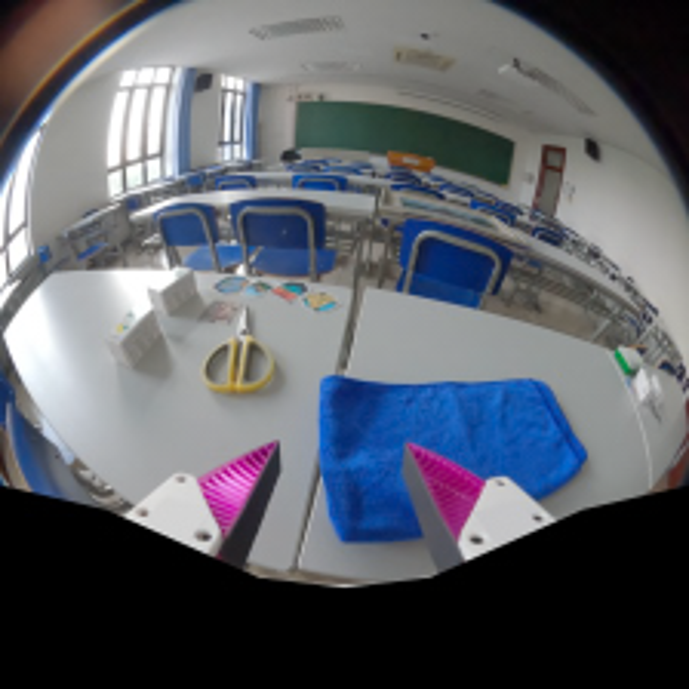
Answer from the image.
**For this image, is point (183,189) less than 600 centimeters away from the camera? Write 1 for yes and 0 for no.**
1

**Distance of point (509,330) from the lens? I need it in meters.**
0.389 meters

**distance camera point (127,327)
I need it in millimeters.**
251 millimeters

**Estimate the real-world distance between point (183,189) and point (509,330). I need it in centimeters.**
417.7 centimeters

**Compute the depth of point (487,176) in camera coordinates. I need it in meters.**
5.427 meters

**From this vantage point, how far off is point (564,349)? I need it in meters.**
0.371 meters

